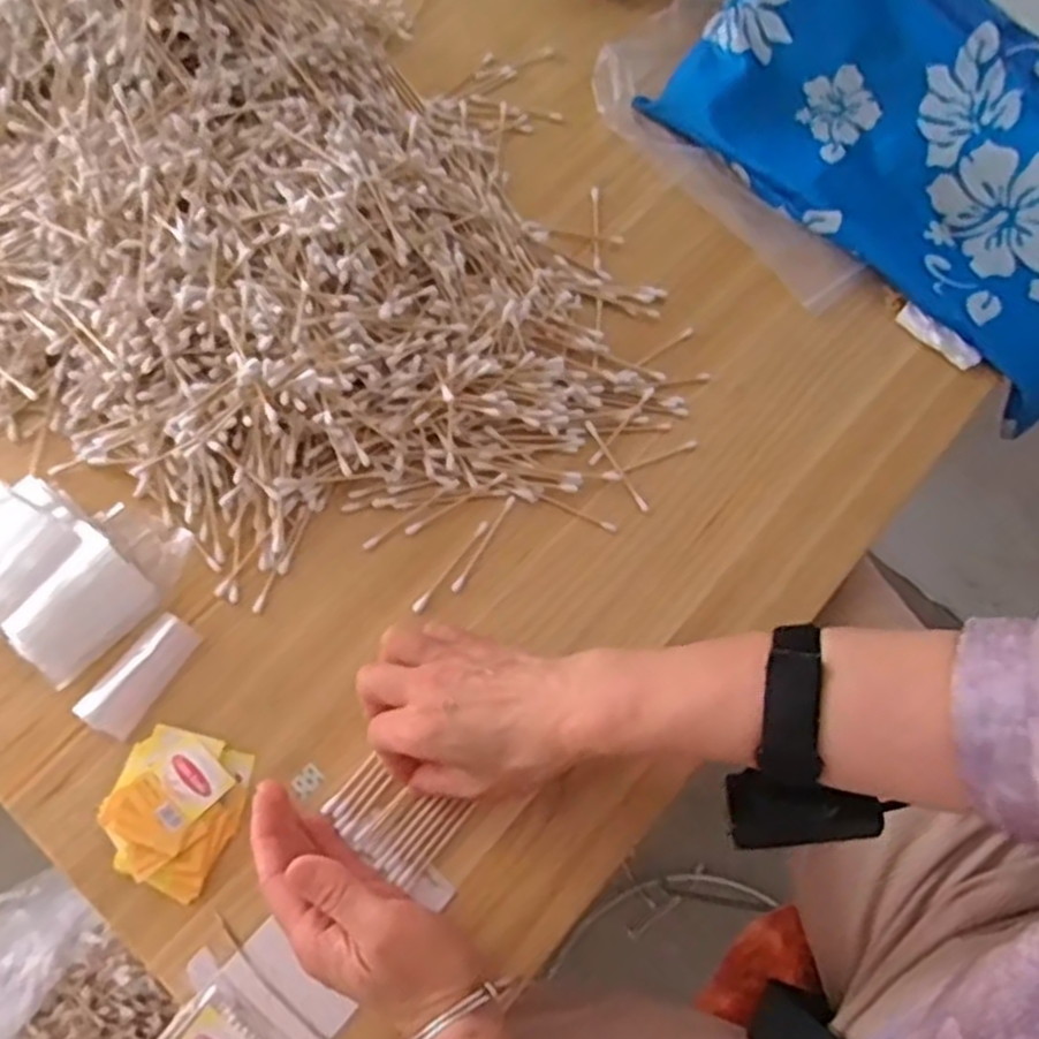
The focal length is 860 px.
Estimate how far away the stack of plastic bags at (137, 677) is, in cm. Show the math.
Edges: (191, 627), (92, 729)
Real size ≈ 7.5 cm
Size in pixels = √((191 − 92)² + (729 − 627)²) = 142 px
Depth = focal length × real size ÷ size in pixels = 860 × 7.5 ÷ 142 = 45.4 cm
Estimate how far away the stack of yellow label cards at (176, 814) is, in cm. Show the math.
Edges: (214, 738), (134, 881)
Real size ≈ 8.3 cm
Size in pixels = √((214 − 134)² + (881 − 738)²) = 164 px
Depth = focal length × real size ÷ size in pixels = 860 × 8.3 ÷ 164 = 43.5 cm
